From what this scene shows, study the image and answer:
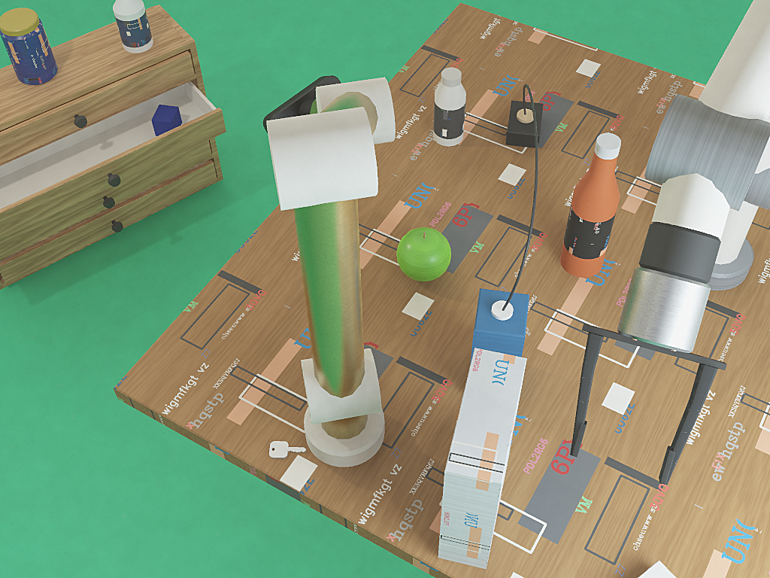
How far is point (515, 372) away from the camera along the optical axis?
39.11 inches

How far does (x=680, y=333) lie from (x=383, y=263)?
24.09 inches

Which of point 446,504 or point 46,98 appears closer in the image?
point 446,504

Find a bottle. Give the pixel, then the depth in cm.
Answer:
(449, 108), 145.0 cm

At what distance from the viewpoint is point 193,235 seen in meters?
2.361

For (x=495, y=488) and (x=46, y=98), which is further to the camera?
(x=46, y=98)

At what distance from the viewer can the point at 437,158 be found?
4.901ft

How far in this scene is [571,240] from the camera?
1301 millimetres

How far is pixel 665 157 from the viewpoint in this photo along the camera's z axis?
0.812 meters

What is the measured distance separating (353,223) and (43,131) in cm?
140.7

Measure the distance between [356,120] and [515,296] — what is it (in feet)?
1.413

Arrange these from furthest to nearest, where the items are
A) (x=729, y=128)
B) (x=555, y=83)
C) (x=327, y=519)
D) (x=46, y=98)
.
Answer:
1. (x=46, y=98)
2. (x=327, y=519)
3. (x=555, y=83)
4. (x=729, y=128)

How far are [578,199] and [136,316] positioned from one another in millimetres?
1285

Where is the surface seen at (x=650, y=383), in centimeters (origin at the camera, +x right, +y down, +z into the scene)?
(34.3, 12.2, 123.3)

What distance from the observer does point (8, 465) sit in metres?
1.975

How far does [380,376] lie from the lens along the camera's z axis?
1.244 metres

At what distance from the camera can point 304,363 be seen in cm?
108.8

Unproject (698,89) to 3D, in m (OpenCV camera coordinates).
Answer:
(0.521, -0.331, 1.586)

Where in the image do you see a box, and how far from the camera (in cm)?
[480, 457], 93.3 cm
